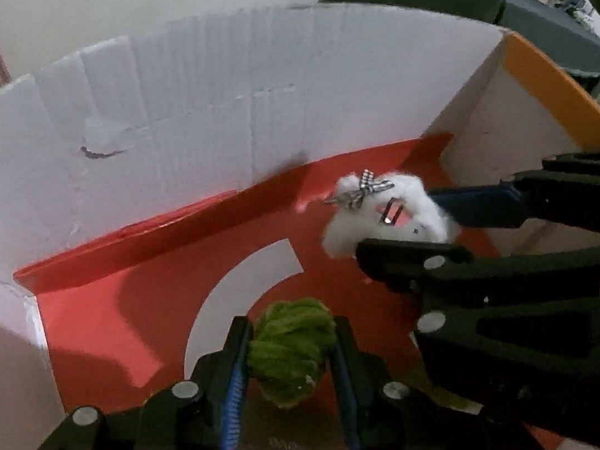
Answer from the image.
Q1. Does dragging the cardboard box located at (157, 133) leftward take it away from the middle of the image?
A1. Yes.

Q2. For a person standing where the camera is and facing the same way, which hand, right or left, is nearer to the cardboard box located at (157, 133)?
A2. Left.

